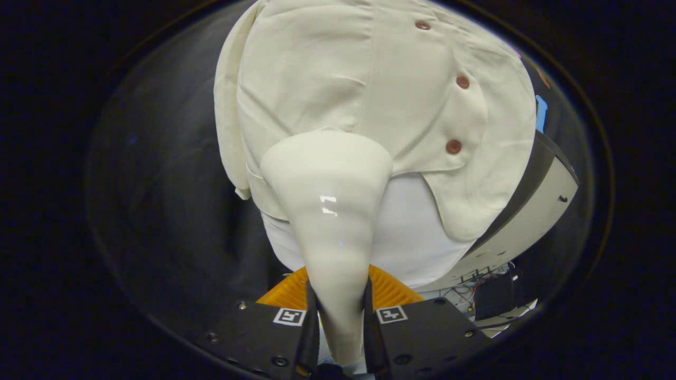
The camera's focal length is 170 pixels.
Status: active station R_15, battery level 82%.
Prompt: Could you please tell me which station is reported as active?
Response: Station R_15.

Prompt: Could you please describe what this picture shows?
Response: A wrist or hand-held camera view shows a black gripper with orange parts holding a smooth, glossy white object that widens towards its far end, in front of a cream garment with brown buttons over a white layer.

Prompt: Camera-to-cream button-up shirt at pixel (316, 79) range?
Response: 0.11 meters

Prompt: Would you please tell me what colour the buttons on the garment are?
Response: Reddish brown.

